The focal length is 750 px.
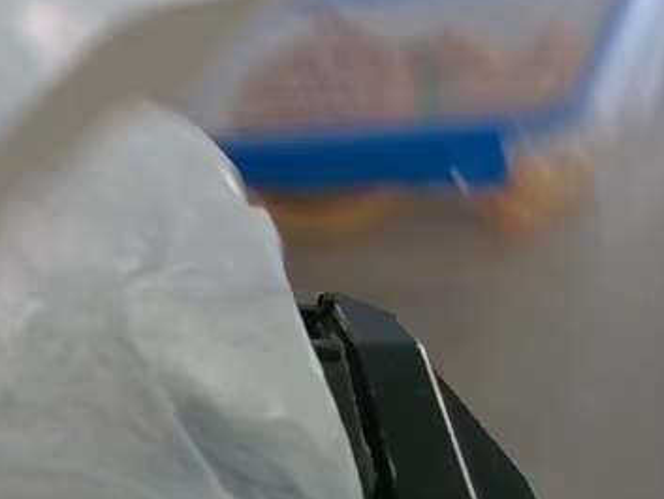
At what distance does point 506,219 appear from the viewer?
0.317m

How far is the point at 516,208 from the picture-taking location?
311mm

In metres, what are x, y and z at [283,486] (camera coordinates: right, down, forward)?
(-0.004, 0.019, 0.059)

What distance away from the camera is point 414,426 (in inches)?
2.59

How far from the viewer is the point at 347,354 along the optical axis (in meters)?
0.075

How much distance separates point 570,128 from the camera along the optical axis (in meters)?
0.251

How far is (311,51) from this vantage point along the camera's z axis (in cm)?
36.5

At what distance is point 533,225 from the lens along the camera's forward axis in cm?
31.6

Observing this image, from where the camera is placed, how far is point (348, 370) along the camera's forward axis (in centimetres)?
7.3

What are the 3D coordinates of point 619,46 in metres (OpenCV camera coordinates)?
(0.099, -0.071, 0.275)

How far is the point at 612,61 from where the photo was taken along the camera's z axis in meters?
0.268

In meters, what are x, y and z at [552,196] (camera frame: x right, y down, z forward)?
(0.088, -0.021, 0.317)

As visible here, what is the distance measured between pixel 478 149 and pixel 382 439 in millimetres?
211
